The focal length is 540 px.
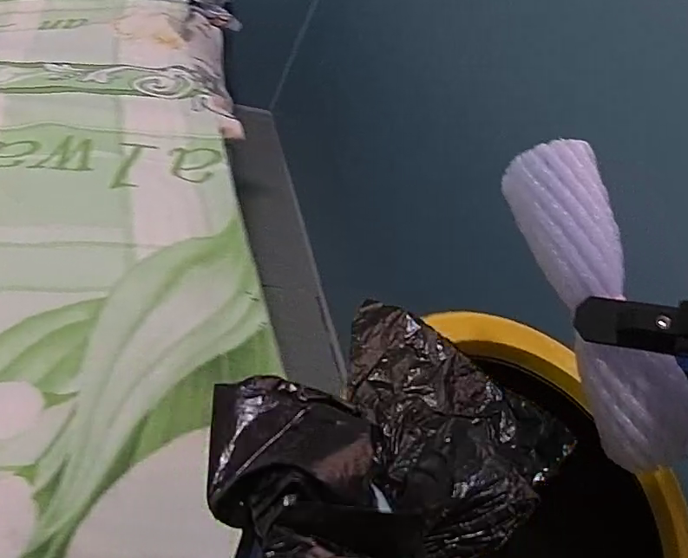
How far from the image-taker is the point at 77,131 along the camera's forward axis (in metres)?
0.45

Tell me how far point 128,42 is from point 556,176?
0.62 metres

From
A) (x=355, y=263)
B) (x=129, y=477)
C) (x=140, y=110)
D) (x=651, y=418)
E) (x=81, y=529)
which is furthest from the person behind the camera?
(x=355, y=263)

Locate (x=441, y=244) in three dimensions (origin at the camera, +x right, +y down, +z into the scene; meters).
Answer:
(0.144, -0.054, 0.794)

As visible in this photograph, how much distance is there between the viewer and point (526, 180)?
0.734 feet

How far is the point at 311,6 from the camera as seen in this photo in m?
1.54

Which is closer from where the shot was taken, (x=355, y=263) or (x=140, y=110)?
(x=140, y=110)

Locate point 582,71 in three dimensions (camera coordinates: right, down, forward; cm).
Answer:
(28.5, -26.9, 57.4)

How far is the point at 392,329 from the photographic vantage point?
0.17 m

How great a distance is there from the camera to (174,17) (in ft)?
2.26

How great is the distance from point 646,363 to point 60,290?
0.33 meters

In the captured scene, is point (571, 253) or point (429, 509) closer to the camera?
point (429, 509)

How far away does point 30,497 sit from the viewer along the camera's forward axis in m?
0.21

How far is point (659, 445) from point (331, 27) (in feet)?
4.68

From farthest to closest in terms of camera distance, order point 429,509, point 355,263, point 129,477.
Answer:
point 355,263 → point 129,477 → point 429,509

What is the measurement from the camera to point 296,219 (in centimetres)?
134.1

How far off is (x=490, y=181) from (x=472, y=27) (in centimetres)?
29.6

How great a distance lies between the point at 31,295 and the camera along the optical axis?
303 mm

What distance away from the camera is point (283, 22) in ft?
5.13

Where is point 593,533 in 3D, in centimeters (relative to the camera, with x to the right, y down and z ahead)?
(19.5, 18.3, 34.1)

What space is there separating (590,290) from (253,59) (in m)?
1.65

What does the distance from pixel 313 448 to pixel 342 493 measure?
0.52 inches

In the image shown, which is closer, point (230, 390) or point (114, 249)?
point (230, 390)
